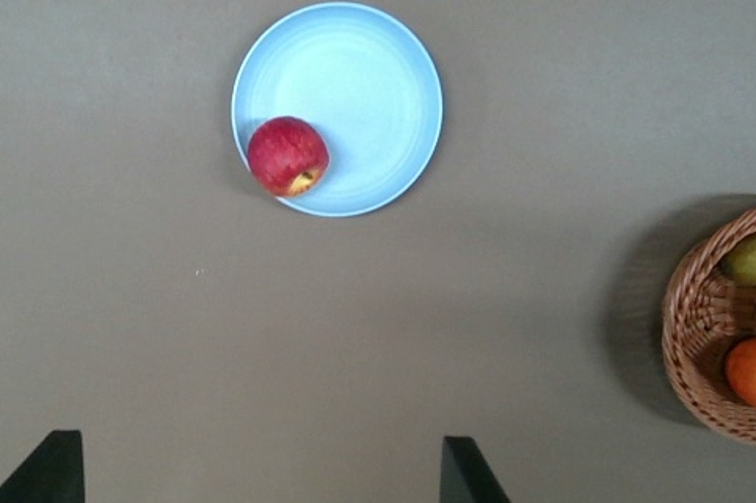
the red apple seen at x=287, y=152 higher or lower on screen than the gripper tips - higher
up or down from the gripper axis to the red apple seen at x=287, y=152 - up
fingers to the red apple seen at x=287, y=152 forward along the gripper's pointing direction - 38.6cm
